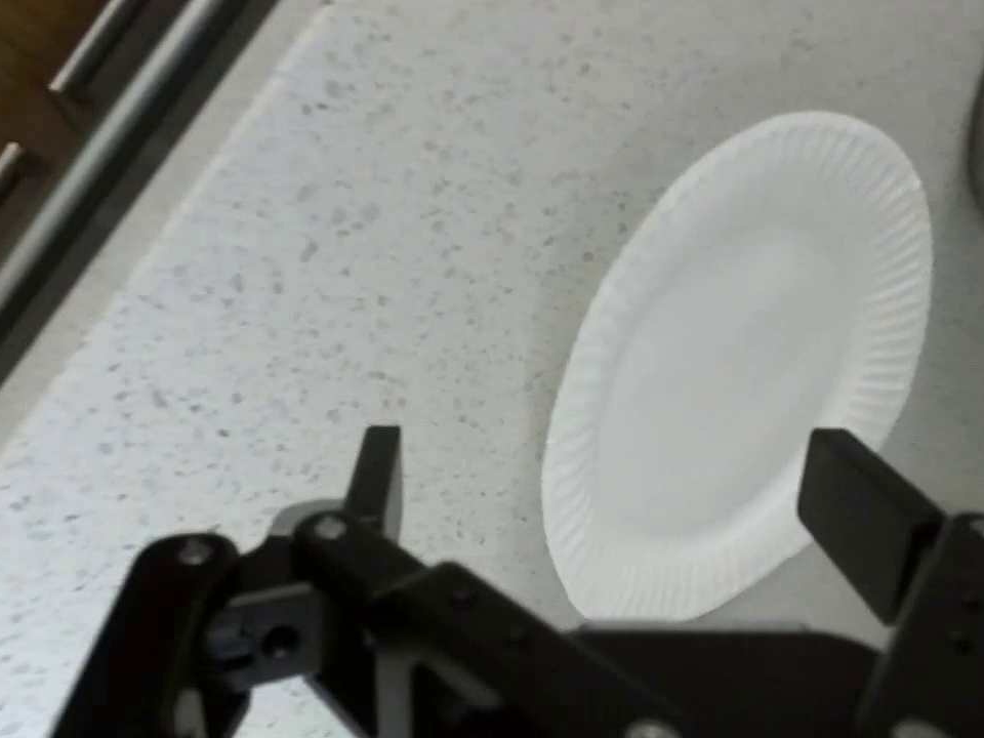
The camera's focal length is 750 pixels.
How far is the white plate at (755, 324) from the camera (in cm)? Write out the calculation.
Actual size ≈ 23.1 cm
Edges: (567, 592), (899, 150)
Size in the image = sqrt((899 - 567)^2 + (592 - 150)^2) = 553 px
Distance = focal length * actual size / size in the image = 750 * 23.1 / 553 = 31.3 cm
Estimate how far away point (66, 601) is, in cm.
20.7
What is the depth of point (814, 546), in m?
0.420
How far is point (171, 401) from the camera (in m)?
0.200
